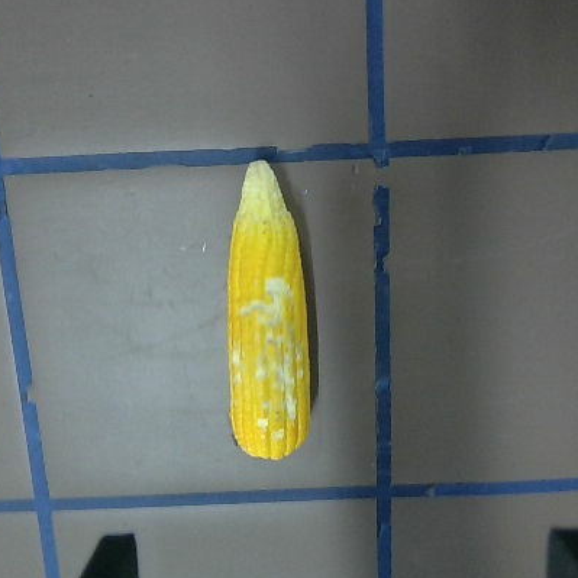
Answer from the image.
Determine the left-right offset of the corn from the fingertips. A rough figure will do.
0.02 m left

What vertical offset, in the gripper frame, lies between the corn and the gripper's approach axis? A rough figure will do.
0.04 m up

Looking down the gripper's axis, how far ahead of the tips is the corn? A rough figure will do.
0.24 m

